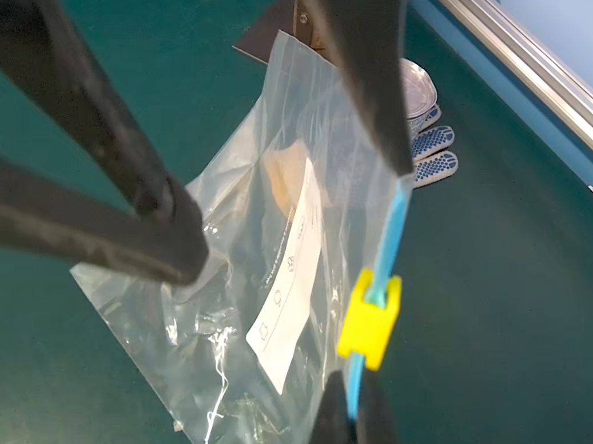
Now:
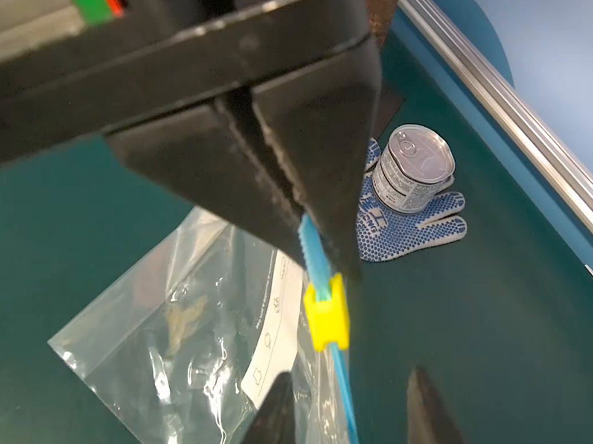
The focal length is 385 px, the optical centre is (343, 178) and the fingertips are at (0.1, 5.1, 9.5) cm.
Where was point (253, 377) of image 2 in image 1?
[259, 331]
